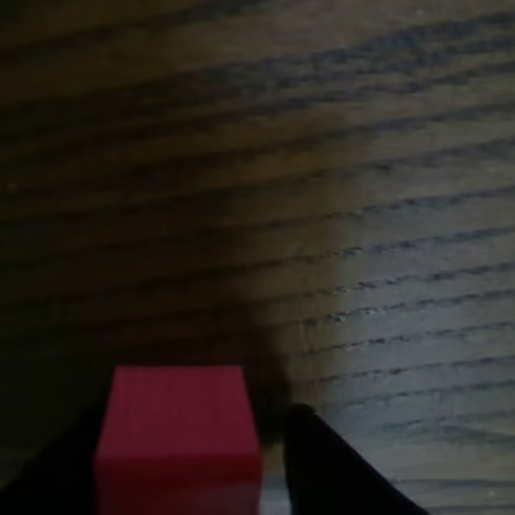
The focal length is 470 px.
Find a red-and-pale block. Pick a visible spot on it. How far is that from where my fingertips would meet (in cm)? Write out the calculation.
Where the fingertips would meet: pixel (195, 430), depth ≈ 9.6 cm
Red-and-pale block: pixel (178, 464), depth ≈ 7.3 cm
Forward = object depth − fingertip depth = 7.3 − 9.6 = -2.3 cm
Right of the fingertips ≈ -0.3 cm
Down from the fingertips ≈ -0.3 cm
Straight-line distance = √(forward² + right² + down²) = √((-2.3)² + (-0.3)² + (-0.3)²) = 2.3 cm
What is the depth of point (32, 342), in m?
0.095
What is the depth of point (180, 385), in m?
0.091
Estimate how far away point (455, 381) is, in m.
0.101
